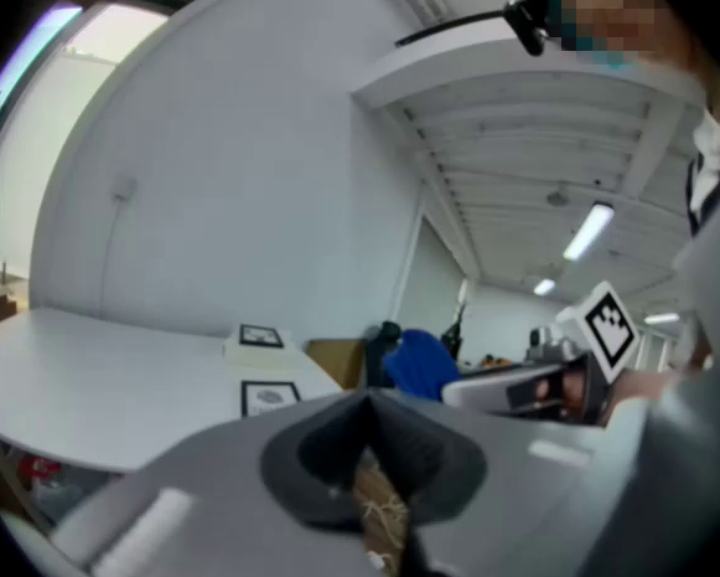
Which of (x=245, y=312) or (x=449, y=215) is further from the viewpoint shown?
(x=449, y=215)

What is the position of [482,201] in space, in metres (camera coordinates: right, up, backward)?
(1.486, 1.078, -1.931)

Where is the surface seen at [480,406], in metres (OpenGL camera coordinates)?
(0.095, -0.092, -0.116)

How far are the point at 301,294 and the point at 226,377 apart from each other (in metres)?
0.651

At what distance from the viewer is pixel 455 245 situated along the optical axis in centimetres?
296.8

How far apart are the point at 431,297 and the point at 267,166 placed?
2.645 meters

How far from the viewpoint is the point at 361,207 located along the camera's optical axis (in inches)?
49.65

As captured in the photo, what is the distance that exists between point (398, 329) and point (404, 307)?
0.710 metres

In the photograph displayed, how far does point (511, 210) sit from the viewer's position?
180.1 cm

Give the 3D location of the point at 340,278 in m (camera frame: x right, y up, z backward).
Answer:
(-0.131, 0.066, -1.231)

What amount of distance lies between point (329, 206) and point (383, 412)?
1150mm

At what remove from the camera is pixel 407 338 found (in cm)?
17.1

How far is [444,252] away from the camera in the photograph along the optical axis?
9.572ft

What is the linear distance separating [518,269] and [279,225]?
424.4 centimetres

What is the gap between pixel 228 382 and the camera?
0.406 metres

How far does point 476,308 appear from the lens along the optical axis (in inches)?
154.68

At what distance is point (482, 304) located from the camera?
391.2cm

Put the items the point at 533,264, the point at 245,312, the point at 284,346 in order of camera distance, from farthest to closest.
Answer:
1. the point at 533,264
2. the point at 245,312
3. the point at 284,346

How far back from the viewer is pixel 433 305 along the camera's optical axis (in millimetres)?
2866

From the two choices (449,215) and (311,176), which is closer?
(311,176)

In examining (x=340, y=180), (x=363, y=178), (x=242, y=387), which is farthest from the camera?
(x=363, y=178)

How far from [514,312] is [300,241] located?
4844 mm

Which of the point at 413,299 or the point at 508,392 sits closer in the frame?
the point at 508,392
